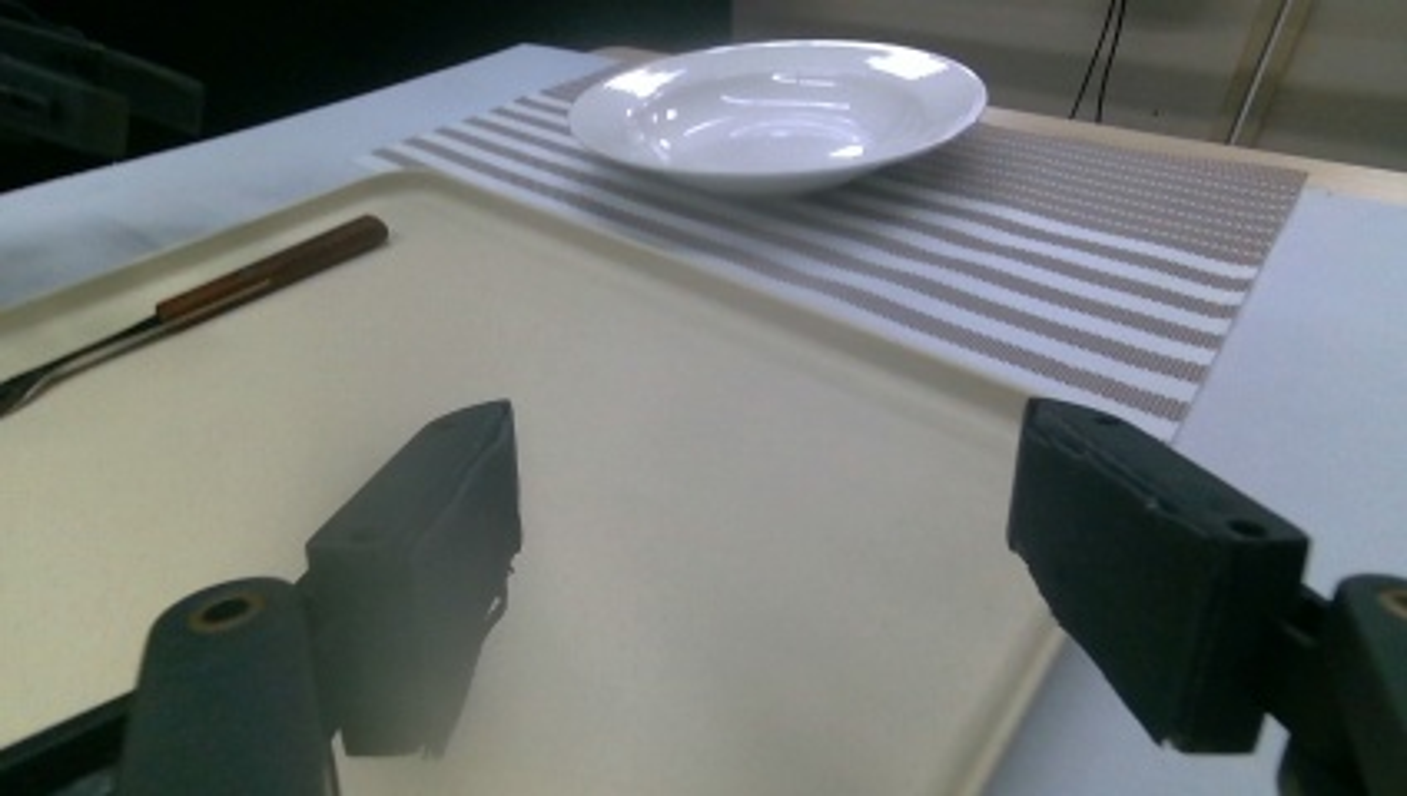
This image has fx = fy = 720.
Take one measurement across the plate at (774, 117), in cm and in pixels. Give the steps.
Real span ~ 19.5 cm
Opposite edges: (575, 133), (982, 102)
Apparent span = sqrt((982 - 575)**2 + (133 - 102)**2) = 408 px
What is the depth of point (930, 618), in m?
0.164
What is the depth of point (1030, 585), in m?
0.169
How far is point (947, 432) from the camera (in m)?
0.212
